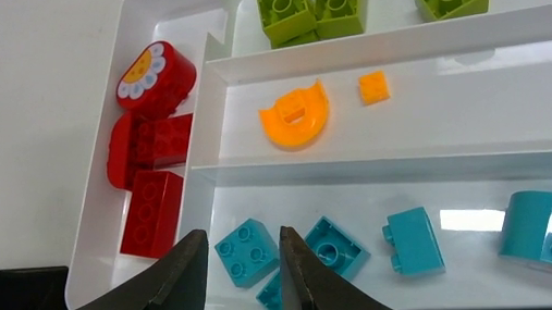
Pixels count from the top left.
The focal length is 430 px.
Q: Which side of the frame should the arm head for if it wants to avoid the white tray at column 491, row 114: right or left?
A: Left
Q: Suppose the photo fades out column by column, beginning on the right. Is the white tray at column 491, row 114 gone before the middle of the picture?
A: Yes
